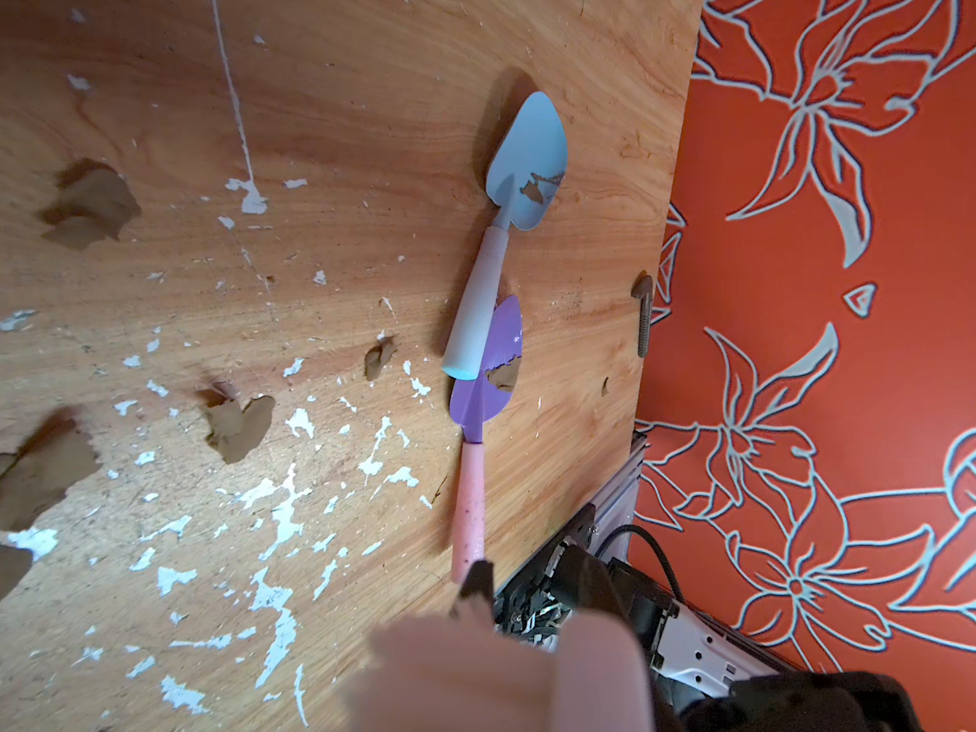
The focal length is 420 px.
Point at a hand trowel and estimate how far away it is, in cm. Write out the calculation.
Pixel: (529, 161)
Edge pixels: (442, 365), (554, 107)
Span in pixels = √((554 − 442)² + (365 − 107)²) = 281 px
Physical span ≈ 19.9 cm
Depth = focal length × physical span ÷ span in pixels = 420 × 19.9 ÷ 281 = 29.7 cm
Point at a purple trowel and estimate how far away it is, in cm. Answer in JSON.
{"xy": [482, 395], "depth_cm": 34.2}
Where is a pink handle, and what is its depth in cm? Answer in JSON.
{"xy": [470, 494], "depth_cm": 32.8}
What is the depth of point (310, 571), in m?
0.25
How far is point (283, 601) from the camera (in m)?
0.24
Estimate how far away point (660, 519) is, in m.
0.80
